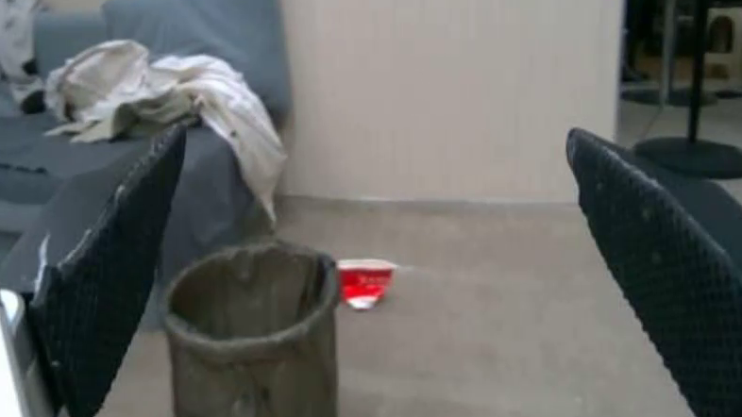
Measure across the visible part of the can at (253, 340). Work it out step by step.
True size: about 21.5 cm
Opposite edges: (167, 340), (336, 341)
Size in the image = sqrt((336 - 167)^2 + (341 - 340)^2) = 169 px
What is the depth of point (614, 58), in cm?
146.4
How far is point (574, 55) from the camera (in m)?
1.483
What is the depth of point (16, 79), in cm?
169.3
